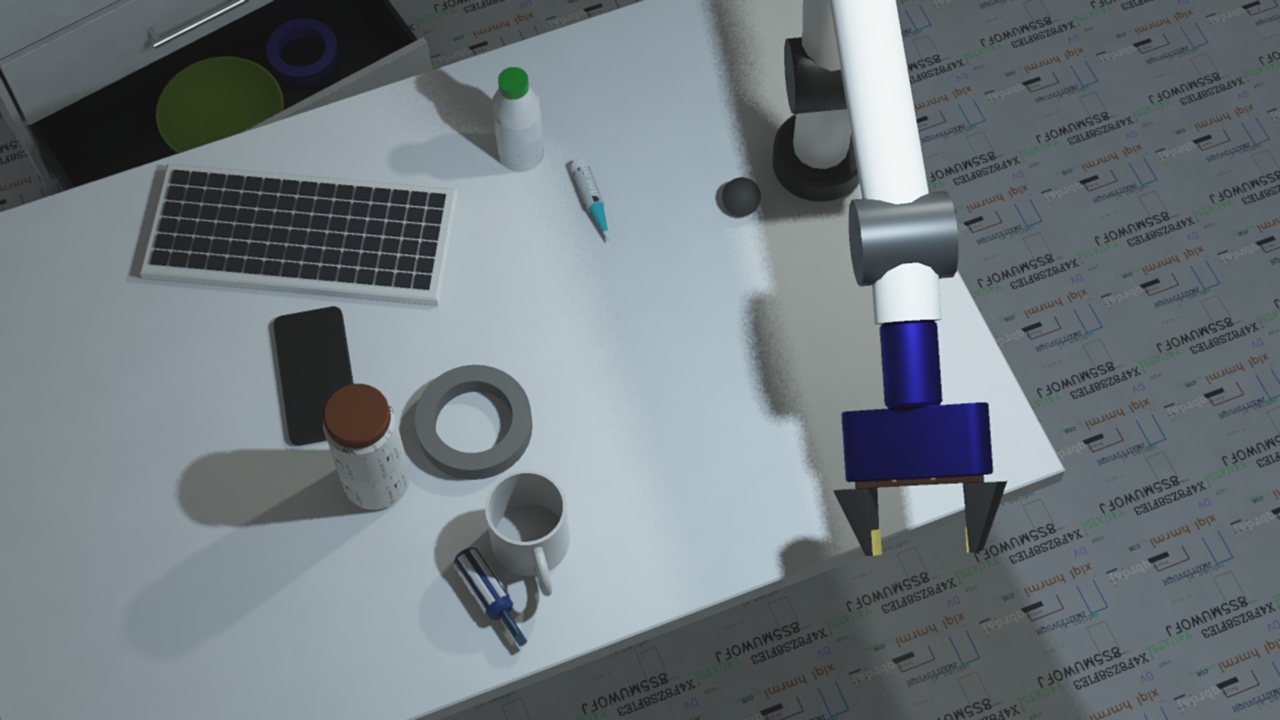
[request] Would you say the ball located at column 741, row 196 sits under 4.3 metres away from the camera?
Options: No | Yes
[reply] Yes
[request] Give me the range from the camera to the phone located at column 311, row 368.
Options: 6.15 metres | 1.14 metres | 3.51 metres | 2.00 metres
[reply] 2.00 metres
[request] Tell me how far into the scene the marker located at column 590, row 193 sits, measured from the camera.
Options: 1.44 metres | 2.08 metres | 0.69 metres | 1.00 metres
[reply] 2.08 metres
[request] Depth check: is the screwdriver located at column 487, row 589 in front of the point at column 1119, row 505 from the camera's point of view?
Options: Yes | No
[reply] Yes
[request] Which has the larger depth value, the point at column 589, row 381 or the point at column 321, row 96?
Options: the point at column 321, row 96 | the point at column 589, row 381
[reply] the point at column 321, row 96
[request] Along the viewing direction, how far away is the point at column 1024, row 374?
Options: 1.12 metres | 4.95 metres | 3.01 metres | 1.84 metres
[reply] 3.01 metres
